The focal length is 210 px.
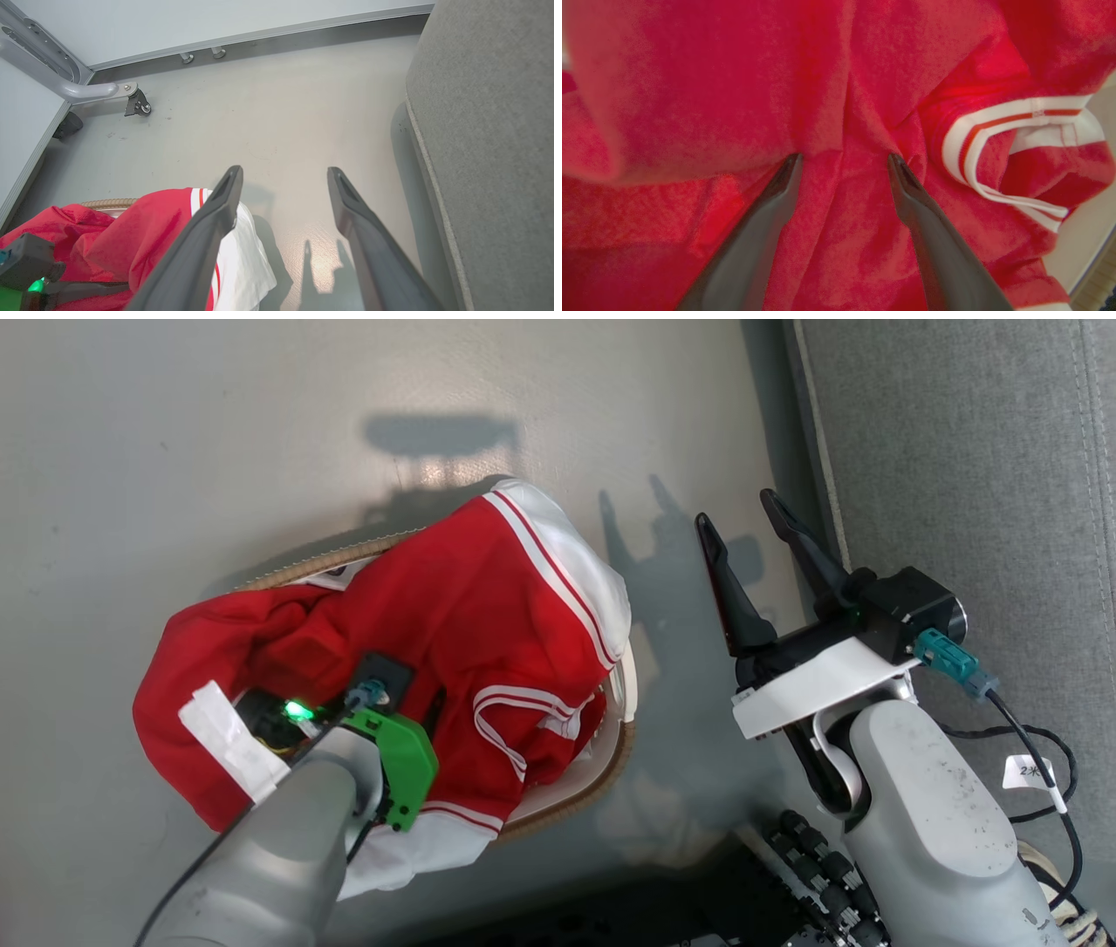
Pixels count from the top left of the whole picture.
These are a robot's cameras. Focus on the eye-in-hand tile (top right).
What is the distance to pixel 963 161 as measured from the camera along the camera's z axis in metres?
0.108

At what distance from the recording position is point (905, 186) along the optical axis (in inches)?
3.33

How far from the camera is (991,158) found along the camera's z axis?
0.113 m

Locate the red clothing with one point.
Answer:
(830,86)

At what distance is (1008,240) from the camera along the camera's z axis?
0.396ft

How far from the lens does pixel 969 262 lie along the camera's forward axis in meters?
0.058

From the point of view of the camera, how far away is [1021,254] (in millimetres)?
122
